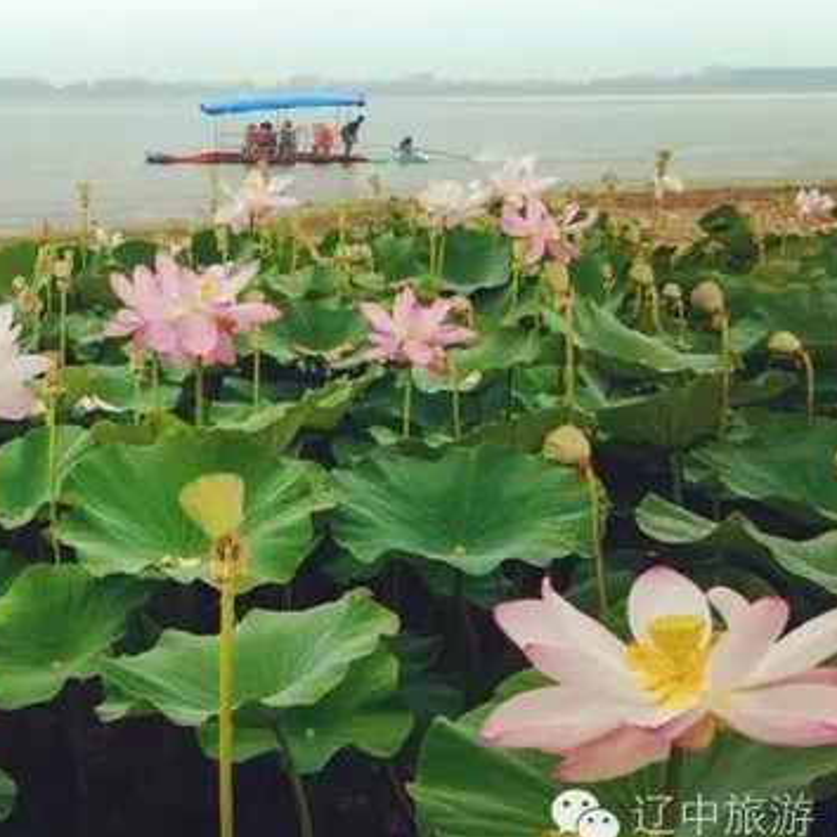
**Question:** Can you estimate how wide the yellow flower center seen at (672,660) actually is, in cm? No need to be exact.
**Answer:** 5 cm.

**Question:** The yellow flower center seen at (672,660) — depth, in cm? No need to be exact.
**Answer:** 137 cm.

